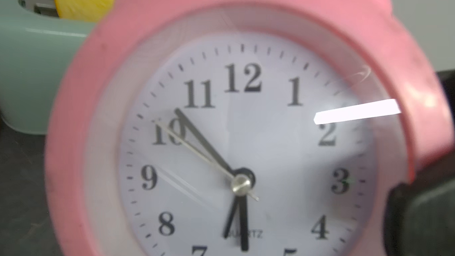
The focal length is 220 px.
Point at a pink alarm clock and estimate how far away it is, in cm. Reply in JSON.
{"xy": [252, 105], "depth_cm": 6.8}
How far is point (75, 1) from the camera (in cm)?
25.8
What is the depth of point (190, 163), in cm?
7.0
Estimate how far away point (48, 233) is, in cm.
26.5
